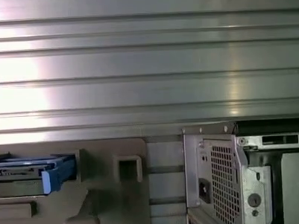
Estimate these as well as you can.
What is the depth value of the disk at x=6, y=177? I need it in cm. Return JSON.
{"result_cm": 20.9}

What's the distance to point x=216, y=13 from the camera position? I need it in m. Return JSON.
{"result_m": 0.405}

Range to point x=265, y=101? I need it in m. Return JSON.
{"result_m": 0.402}

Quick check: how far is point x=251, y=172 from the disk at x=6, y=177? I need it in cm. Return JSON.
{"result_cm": 17.9}

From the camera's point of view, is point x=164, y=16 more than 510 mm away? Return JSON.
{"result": false}

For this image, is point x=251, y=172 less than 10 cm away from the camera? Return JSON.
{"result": false}

